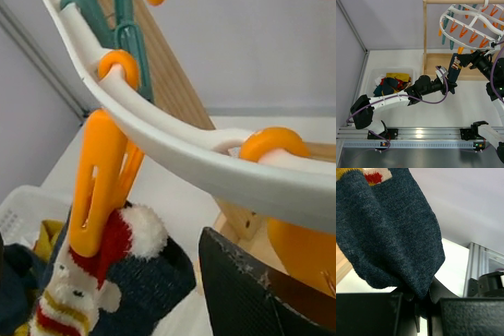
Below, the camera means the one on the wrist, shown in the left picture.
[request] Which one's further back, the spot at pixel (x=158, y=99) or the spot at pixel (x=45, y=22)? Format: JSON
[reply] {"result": "spot at pixel (x=45, y=22)"}
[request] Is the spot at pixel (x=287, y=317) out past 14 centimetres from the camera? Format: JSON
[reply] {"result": false}
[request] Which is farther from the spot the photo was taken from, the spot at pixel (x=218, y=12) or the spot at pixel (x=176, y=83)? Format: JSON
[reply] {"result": "spot at pixel (x=218, y=12)"}
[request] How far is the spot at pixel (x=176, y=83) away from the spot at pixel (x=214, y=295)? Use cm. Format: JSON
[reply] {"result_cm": 33}
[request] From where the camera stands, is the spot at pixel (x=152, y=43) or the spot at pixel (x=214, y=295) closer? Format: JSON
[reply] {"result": "spot at pixel (x=214, y=295)"}
